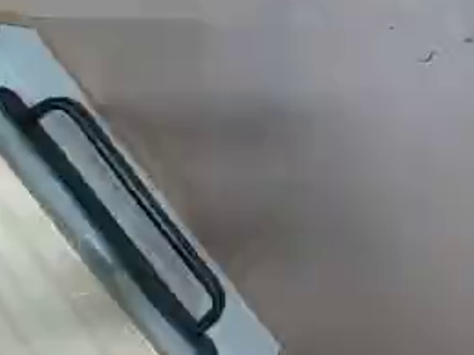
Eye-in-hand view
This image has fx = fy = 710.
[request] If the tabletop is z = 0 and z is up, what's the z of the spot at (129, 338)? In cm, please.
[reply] 21.0
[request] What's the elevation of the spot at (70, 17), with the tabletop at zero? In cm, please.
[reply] 0.0
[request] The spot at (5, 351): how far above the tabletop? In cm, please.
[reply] 21.2
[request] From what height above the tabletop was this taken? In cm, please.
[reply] 57.3
